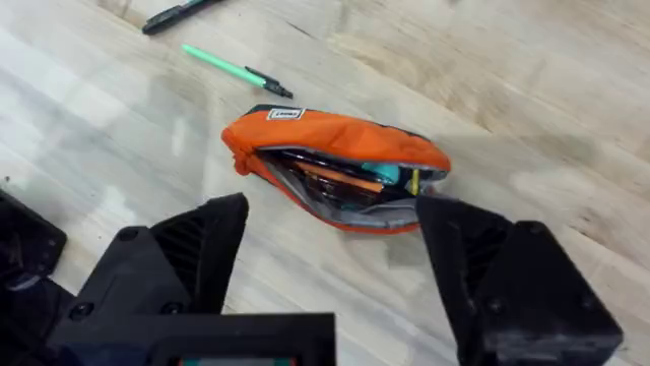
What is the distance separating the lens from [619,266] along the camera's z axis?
0.375 m

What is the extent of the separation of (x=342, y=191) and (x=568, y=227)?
234 millimetres

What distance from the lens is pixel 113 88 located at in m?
0.469

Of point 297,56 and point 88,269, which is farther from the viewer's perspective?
point 88,269

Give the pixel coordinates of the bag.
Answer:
(335, 162)

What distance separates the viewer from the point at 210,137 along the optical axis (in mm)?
449

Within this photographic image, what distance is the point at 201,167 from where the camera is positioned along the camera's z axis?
0.455 metres

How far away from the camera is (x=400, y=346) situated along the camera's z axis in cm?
42.5

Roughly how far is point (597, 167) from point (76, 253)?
633 millimetres

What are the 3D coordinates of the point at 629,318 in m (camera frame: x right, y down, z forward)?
(0.304, 0.143, 0.377)

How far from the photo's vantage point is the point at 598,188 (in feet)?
1.222

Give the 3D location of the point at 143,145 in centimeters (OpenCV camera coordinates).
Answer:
(-23.3, -4.0, 46.8)

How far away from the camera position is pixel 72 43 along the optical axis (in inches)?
18.71

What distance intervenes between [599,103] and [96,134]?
0.578 metres

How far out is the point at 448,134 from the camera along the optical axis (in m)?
0.396

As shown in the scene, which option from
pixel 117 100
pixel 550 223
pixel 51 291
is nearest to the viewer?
pixel 550 223

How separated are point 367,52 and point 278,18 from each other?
0.109m
